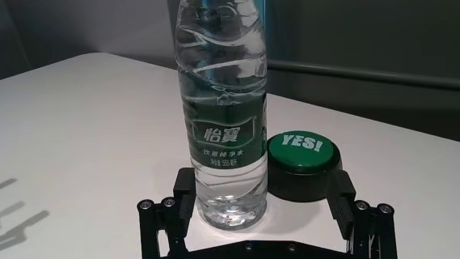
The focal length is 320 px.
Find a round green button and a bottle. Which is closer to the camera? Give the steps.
Round green button: pixel (302, 151), depth ≈ 30.6 cm
Bottle: pixel (220, 49), depth ≈ 19.4 cm
Comparison: 19.4 < 30.6
Answer: bottle
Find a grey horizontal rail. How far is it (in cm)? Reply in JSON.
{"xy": [367, 74], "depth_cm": 69.2}
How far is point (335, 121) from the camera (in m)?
0.418
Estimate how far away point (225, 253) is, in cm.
10.9
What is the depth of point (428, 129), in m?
0.729
